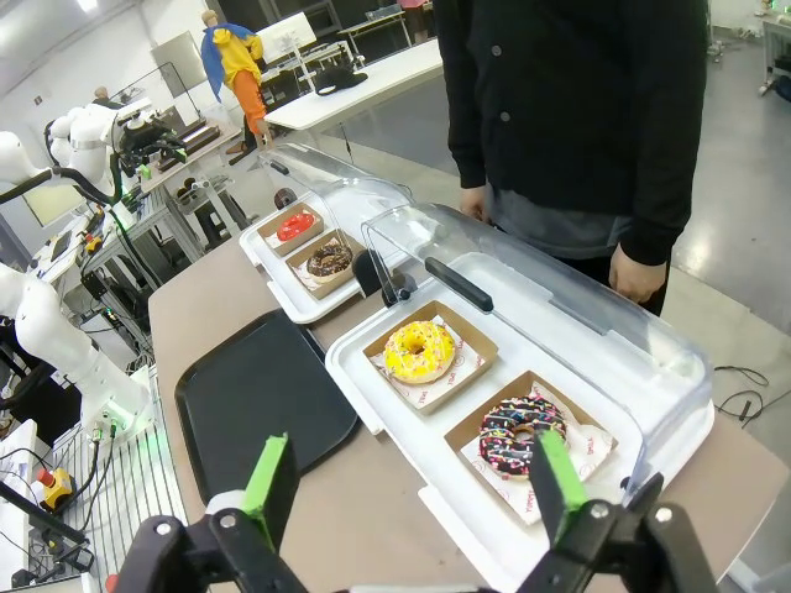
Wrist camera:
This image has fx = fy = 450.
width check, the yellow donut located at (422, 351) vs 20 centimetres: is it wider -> no
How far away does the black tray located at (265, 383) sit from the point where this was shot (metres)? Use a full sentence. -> Seen from the camera, the black tray located at (265, 383) lies at a depth of 0.674 metres.
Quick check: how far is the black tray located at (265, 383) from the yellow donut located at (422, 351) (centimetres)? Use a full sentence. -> Measured point to point, the black tray located at (265, 383) and the yellow donut located at (422, 351) are 26.5 centimetres apart.
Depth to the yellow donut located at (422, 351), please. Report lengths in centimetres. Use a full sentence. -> The camera sees the yellow donut located at (422, 351) at a depth of 58.0 centimetres.
